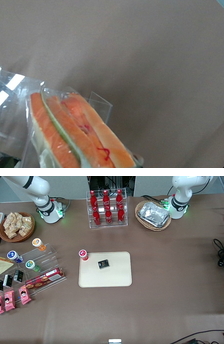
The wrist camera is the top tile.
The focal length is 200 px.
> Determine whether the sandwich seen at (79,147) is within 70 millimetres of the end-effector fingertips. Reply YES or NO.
YES
